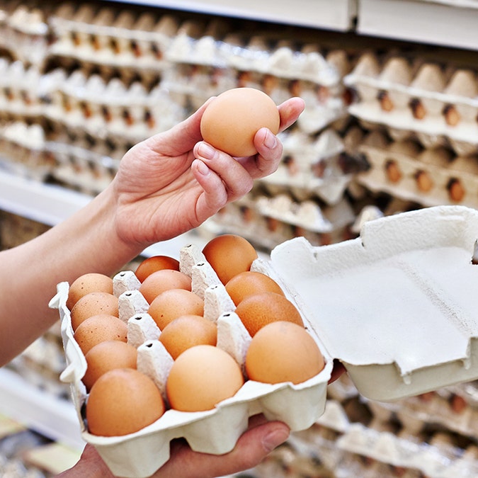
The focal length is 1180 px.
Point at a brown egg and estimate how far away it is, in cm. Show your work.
Pixel: (122, 403)
Opposite edges: (86, 417), (159, 390)
Size in the image = √((159 - 86)² + (417 - 390)²) = 78 px
Physical size ≈ 4.3 cm
Distance from the camera = focal length × physical size / size in the image = 1180 × 4.3 / 78 = 65.1 cm
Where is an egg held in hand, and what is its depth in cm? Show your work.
Pixel: (239, 120)
Opposite edges: (202, 137), (275, 103)
Size in the image = √((275 - 202)² + (137 - 103)²) = 81 px
Physical size ≈ 5.5 cm
Distance from the camera = focal length × physical size / size in the image = 1180 × 5.5 / 81 = 80.1 cm
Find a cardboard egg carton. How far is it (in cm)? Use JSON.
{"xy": [323, 309], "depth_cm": 77.1}
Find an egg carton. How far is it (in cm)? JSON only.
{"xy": [468, 109], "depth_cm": 102.8}
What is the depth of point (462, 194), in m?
1.078
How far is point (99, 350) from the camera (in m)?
0.689
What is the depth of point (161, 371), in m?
0.682
